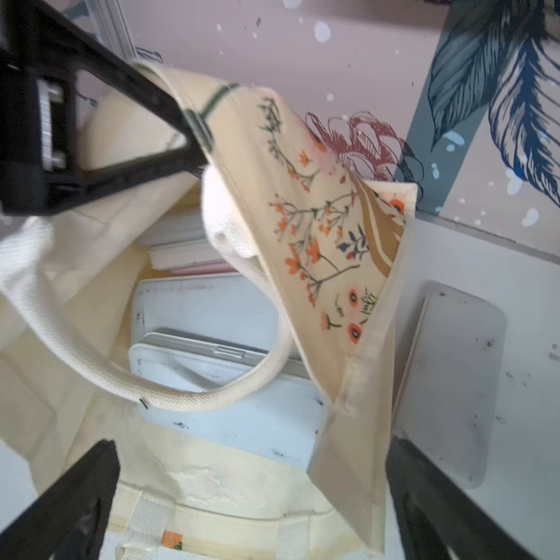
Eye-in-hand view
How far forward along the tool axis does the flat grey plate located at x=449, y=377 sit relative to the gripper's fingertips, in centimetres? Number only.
19.7
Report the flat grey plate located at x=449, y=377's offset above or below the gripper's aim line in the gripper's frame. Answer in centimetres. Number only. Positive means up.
-15.4
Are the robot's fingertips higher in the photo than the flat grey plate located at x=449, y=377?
no
